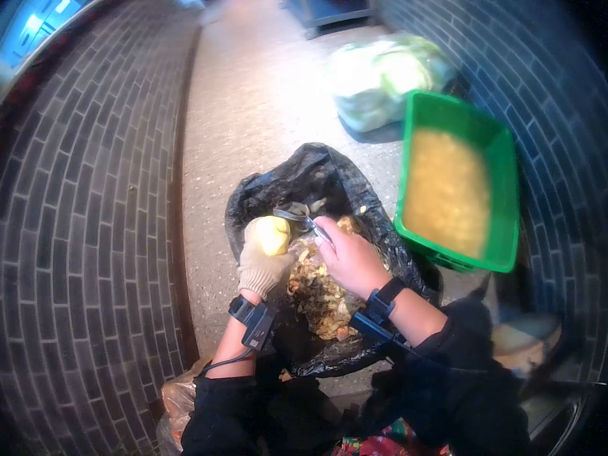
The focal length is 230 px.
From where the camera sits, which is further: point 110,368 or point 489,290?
point 489,290

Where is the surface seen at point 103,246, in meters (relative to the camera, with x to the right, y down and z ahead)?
(-0.669, 0.061, 0.569)

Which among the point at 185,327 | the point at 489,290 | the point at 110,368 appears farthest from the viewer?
the point at 185,327

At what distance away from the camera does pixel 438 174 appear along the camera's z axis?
0.717 meters

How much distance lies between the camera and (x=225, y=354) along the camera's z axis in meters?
0.302

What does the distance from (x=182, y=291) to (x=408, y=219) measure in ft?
3.183

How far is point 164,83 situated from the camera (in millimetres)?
1061

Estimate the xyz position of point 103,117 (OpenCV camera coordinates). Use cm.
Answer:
(-80.5, -46.1, 60.4)

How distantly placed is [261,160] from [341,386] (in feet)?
3.325

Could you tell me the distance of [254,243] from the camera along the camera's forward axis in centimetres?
39.3

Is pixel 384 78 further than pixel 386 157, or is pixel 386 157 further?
pixel 386 157

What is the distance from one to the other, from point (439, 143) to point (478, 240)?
0.368 meters

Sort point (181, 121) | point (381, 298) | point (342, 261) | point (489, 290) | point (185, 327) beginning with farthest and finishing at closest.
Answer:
1. point (181, 121)
2. point (185, 327)
3. point (489, 290)
4. point (342, 261)
5. point (381, 298)

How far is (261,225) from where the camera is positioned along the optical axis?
1.309 feet

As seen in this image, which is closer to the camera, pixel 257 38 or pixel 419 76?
pixel 419 76

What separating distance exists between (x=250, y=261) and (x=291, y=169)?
0.974 feet

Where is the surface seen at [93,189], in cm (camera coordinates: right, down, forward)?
(-72.8, -13.9, 55.8)

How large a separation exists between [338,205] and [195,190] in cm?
74.2

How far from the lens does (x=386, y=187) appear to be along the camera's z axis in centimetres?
89.6

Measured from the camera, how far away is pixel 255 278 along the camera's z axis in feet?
1.210

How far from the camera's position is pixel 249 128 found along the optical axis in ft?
3.654

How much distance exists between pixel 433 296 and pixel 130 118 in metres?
1.453

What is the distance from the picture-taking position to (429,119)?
699 millimetres
